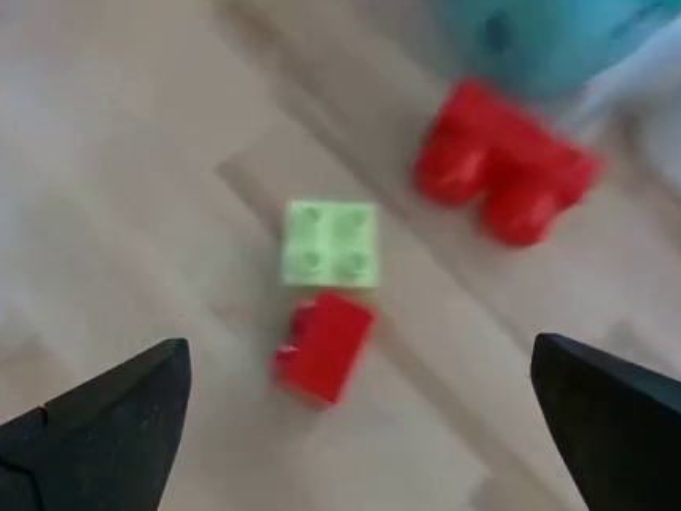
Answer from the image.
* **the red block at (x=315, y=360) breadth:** 2.1 cm
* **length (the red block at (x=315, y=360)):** 3.1 cm
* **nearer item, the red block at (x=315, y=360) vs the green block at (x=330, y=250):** The red block
